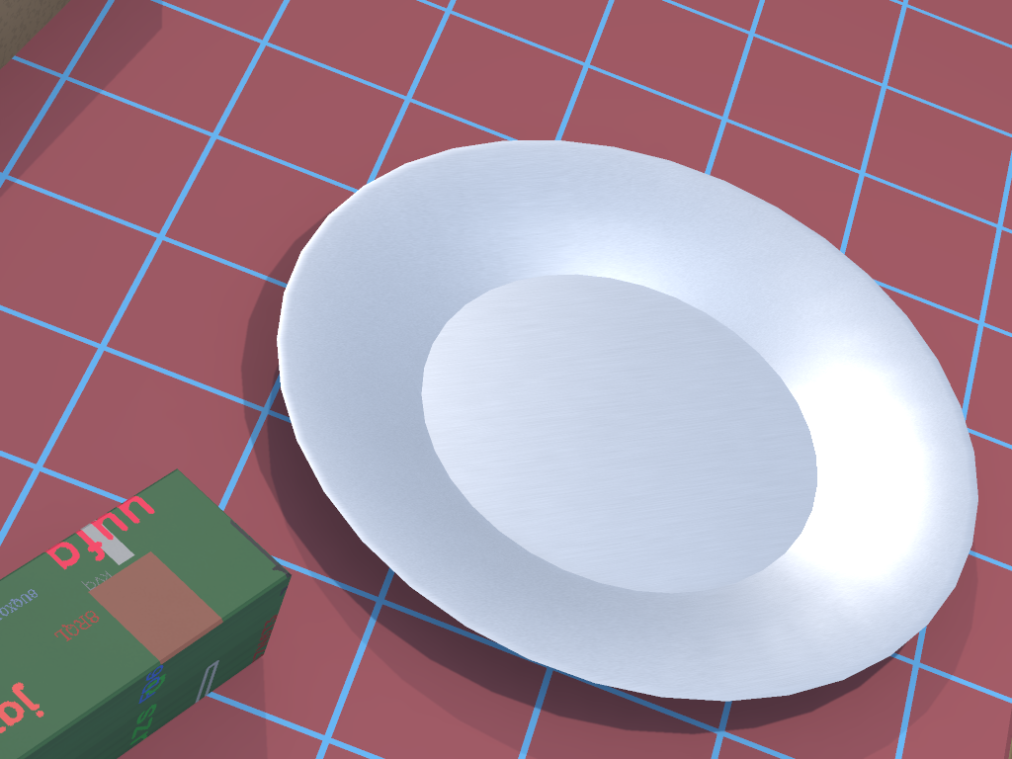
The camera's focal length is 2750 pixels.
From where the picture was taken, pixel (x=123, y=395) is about 79.9 cm away.
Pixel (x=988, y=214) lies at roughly 96.2 cm from the camera.
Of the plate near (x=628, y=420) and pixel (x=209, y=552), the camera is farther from the plate near (x=628, y=420).
